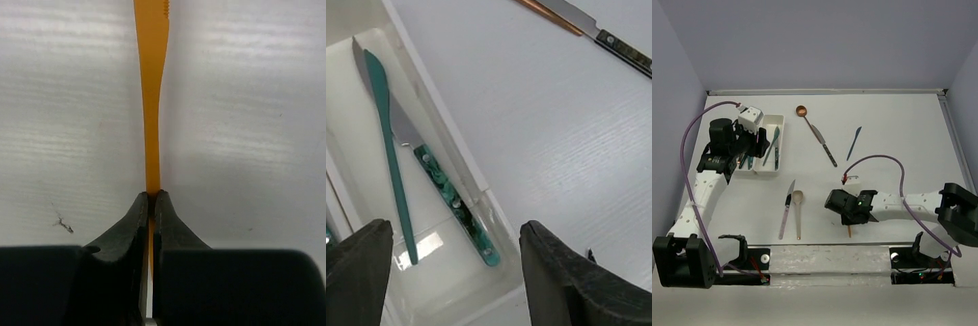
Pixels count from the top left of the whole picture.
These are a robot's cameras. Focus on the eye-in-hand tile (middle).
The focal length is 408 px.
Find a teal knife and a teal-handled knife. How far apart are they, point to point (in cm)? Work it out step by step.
Teal knife: at (389, 148), depth ~ 34.0 cm
Teal-handled knife: at (447, 189), depth ~ 33.0 cm
Difference in the image plane ~ 6.0 cm
Depth difference = 34.0 - 33.0 = 1.0 cm
Distance = sqrt(difference in the image plane**2 + depth difference**2) = sqrt(6.0**2 + 1.0**2) = 6.1 cm
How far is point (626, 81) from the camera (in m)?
0.37
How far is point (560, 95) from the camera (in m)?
0.37
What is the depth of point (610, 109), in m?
0.36
